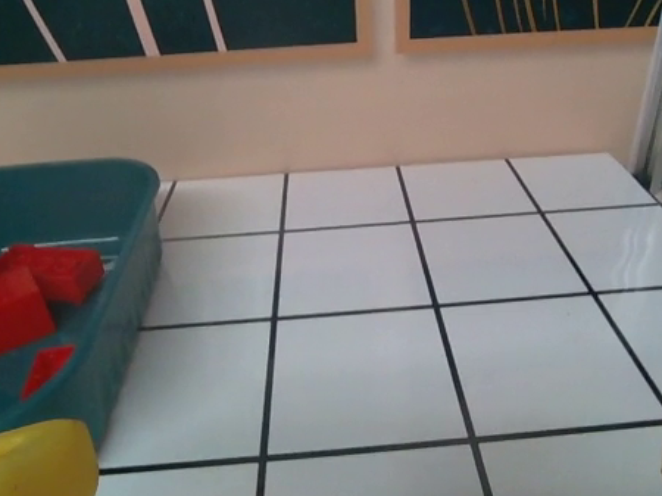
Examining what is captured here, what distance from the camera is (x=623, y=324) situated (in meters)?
0.332

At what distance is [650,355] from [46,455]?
0.315 meters

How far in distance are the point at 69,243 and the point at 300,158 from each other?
0.654 feet

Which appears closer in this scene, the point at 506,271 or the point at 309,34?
the point at 506,271

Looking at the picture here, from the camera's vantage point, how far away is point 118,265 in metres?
0.303

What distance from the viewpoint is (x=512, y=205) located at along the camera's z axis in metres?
0.454

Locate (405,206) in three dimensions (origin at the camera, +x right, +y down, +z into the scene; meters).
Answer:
(0.060, -0.033, 0.463)

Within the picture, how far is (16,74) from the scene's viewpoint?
47.1 cm

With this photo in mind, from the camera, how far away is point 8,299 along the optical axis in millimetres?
340

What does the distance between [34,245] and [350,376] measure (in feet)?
0.872

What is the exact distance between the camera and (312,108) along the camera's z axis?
0.493m

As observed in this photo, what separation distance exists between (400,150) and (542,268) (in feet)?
0.605

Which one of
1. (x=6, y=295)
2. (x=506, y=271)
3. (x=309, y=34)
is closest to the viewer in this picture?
(x=6, y=295)

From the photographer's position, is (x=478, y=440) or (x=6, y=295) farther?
(x=6, y=295)

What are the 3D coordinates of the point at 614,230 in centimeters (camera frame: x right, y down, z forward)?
(20.8, -1.3, 41.4)

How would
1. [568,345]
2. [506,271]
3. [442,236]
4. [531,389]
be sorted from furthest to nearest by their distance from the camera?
[442,236], [506,271], [568,345], [531,389]

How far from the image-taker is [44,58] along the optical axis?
0.465 m

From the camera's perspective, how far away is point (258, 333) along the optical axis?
1.149ft

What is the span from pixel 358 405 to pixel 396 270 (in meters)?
0.119

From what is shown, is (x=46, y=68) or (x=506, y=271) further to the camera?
(x=46, y=68)

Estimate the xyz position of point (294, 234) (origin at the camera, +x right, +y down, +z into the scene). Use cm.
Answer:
(-2.7, -1.0, 43.8)

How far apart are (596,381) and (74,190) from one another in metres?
0.360

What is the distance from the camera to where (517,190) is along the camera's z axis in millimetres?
471
